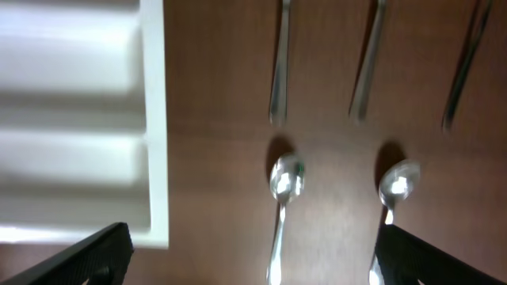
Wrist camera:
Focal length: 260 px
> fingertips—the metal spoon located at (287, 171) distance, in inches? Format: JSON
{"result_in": 8.1}
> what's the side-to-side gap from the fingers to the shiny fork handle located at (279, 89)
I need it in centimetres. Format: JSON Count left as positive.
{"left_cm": -2.9}
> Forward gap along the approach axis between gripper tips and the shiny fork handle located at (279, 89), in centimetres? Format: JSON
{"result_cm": 20.4}
